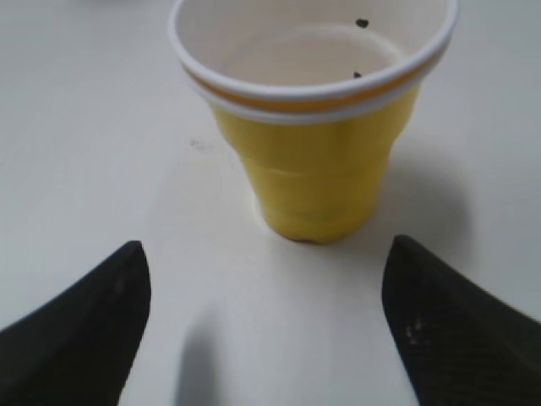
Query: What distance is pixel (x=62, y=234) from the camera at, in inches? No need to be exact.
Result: approximately 7 in
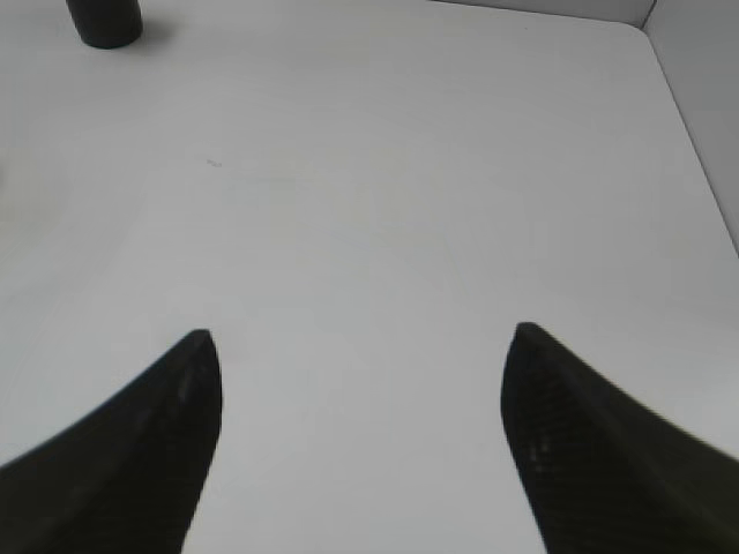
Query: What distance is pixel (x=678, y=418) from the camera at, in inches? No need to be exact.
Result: approximately 13 in
